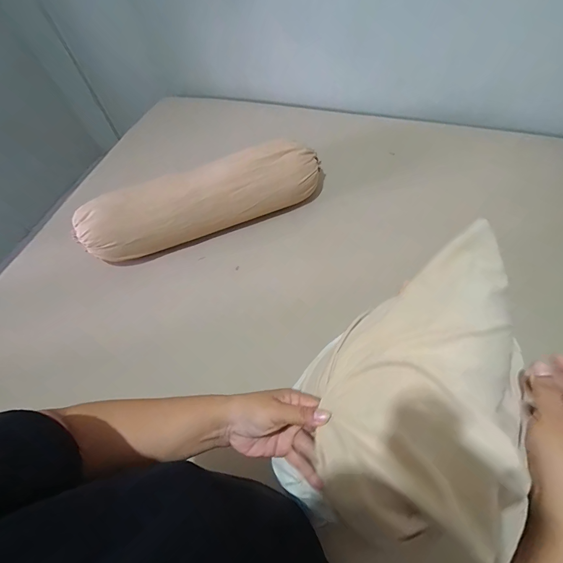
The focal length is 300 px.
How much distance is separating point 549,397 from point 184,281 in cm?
105.1

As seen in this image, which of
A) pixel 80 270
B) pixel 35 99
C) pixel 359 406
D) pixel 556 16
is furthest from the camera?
pixel 556 16

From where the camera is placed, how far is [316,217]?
117.9cm

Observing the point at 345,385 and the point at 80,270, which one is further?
the point at 80,270

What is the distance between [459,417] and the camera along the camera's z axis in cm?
27.0

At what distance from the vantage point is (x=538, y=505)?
249 millimetres

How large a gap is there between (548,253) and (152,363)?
1.579 metres

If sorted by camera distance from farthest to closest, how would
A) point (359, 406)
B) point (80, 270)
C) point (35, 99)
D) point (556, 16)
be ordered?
point (556, 16), point (80, 270), point (35, 99), point (359, 406)

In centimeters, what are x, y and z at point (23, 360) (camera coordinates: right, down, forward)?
(-97.9, 29.8, 114.7)

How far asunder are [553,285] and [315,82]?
1.414 meters

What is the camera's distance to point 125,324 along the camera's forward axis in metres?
1.168

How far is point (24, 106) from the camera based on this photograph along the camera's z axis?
45.6 cm

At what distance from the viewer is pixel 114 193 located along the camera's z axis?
3.323 ft

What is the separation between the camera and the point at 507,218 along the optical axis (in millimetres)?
1259

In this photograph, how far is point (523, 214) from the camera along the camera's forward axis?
1222 mm

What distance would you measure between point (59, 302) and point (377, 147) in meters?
1.460

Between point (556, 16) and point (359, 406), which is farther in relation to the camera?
point (556, 16)

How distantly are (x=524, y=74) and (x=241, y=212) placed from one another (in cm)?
144.3

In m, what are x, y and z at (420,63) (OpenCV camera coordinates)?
(0.686, -1.076, 1.493)

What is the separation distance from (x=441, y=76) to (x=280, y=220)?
113.6 cm

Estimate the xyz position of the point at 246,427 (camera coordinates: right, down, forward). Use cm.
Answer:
(-3.8, 16.0, 33.2)

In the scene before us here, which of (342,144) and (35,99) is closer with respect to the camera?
(35,99)

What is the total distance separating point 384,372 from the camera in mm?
308
